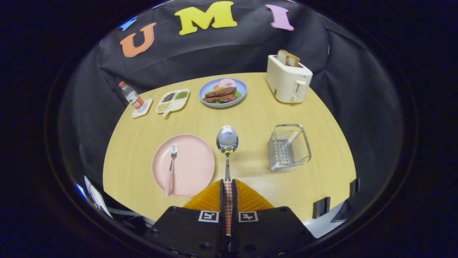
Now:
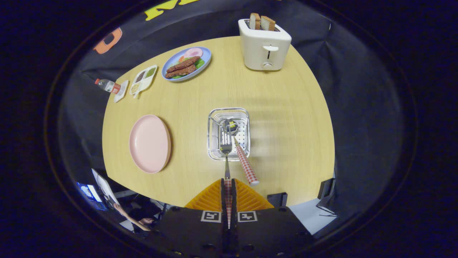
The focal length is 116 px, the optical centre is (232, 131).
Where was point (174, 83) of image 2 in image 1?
[213, 109]
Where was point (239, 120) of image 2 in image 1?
[283, 142]
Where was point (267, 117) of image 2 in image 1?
[302, 139]
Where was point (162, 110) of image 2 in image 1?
[200, 132]
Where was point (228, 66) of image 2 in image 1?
[261, 99]
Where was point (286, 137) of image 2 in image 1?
[318, 153]
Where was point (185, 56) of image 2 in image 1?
[220, 85]
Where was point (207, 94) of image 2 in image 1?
[249, 121]
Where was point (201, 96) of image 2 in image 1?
[244, 122]
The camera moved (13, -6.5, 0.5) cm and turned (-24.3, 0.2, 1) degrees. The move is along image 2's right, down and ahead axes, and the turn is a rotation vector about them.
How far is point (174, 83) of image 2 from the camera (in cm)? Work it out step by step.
In image 1: (213, 109)
Lens distortion: too large to triangulate
Depth ≈ 34.9 cm
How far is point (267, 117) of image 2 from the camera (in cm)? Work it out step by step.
In image 1: (302, 139)
Lens distortion: too large to triangulate
Depth ≈ 30.4 cm
